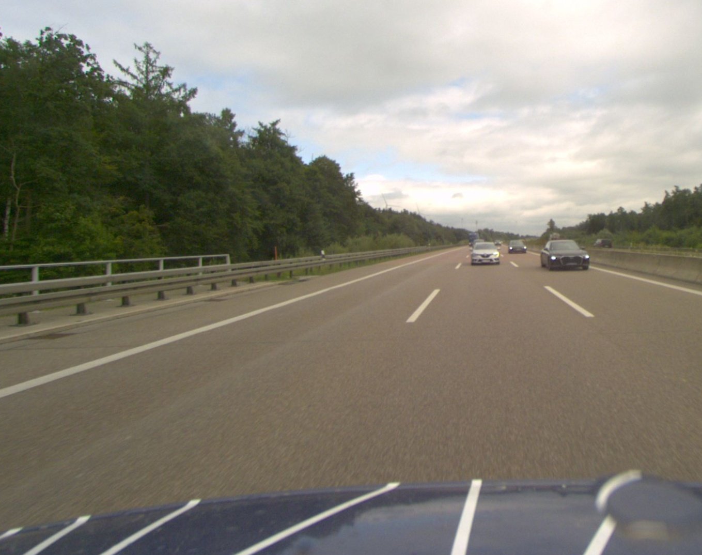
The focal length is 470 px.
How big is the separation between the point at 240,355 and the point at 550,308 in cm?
669

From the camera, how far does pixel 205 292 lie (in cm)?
1806

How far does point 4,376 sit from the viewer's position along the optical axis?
8087mm

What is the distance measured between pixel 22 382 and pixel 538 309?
29.3 feet

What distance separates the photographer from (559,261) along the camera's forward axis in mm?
23798

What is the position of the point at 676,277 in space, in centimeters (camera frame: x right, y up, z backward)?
(1107, -8, -1387)

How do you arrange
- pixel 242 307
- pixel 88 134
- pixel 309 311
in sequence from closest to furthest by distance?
1. pixel 309 311
2. pixel 242 307
3. pixel 88 134

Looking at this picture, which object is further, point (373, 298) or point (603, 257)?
point (603, 257)

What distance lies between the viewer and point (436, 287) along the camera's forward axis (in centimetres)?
1702

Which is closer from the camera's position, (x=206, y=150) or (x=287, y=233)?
(x=206, y=150)

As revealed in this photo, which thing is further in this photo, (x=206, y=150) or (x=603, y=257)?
(x=206, y=150)

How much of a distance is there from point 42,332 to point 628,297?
43.2 ft

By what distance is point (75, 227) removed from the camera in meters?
42.6

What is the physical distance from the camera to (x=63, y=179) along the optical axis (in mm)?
41047

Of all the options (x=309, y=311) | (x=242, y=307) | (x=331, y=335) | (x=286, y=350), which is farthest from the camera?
(x=242, y=307)

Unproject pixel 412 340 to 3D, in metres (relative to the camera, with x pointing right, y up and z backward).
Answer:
(1.12, -1.07, -8.16)

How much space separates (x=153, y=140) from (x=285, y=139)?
22.4 m

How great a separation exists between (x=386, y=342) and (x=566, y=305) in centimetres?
533

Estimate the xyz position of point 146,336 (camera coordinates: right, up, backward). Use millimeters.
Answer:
(-3715, -1100, -10666)

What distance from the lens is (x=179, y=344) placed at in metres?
9.77

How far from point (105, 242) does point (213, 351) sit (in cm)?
3851

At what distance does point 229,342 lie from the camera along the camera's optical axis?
9.29 m

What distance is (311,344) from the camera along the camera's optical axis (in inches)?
334
